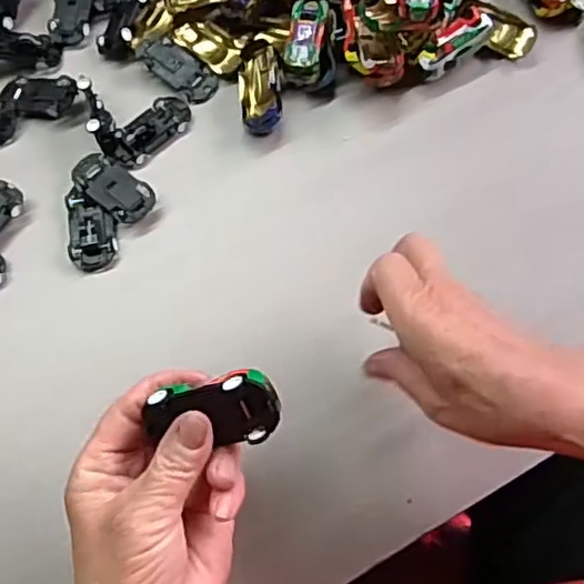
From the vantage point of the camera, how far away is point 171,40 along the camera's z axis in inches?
20.03

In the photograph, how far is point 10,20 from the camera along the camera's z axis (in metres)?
0.53

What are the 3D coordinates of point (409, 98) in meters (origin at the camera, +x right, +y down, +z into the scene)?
(0.087, -0.144, 0.496)

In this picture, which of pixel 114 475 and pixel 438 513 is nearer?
pixel 114 475

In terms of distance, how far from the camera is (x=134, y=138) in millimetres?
485

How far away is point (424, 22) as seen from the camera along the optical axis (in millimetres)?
471

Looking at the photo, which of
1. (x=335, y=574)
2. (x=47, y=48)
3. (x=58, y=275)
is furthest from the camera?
(x=47, y=48)

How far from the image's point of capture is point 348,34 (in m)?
0.47

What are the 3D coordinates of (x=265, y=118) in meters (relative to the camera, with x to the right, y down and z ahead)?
(-0.018, -0.122, 0.472)

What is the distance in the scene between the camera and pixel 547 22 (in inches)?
19.79

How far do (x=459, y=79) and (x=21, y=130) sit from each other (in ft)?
1.08

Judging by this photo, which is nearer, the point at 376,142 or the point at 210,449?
the point at 210,449

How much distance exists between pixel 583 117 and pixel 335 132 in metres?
0.18

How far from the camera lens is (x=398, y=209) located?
1.560 feet

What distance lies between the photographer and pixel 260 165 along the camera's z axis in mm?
483

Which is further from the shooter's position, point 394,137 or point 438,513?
point 394,137

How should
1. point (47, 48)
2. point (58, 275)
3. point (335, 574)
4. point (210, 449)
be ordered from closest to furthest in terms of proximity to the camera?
point (210, 449)
point (335, 574)
point (58, 275)
point (47, 48)

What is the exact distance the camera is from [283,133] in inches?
19.25

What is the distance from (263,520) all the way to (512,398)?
17.1 centimetres

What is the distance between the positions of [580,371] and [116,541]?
8.35 inches

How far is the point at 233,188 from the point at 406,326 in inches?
7.80

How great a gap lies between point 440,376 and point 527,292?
180mm

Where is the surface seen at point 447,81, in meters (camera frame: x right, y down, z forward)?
(0.117, -0.157, 0.497)
